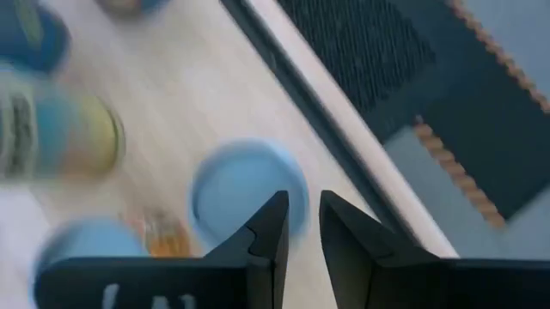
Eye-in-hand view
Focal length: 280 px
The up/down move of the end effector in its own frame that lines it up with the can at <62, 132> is 0.7 inches up.
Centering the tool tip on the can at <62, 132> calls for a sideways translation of 5.0 inches to the left.
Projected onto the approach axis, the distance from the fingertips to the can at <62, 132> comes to 1.8 inches.
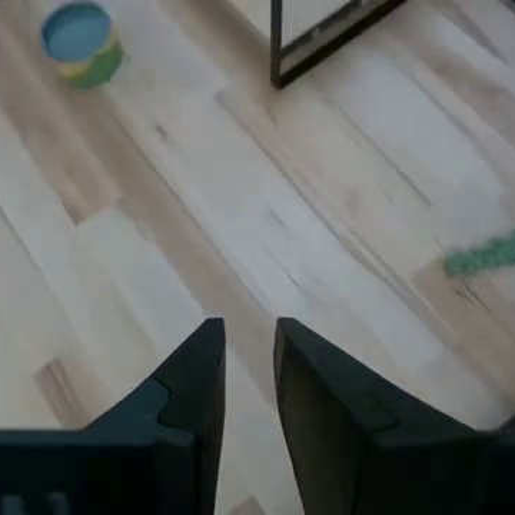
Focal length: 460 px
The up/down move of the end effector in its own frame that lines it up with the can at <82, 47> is 3.5 inches up.
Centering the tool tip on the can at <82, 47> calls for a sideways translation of 4.7 inches to the left.
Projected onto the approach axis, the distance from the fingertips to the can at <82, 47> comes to 13.1 inches.
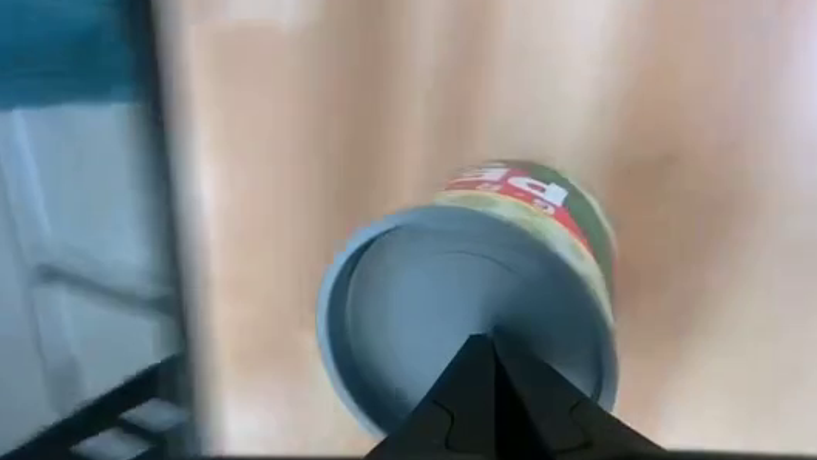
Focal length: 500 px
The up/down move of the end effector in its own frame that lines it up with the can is 0.9 inches up.
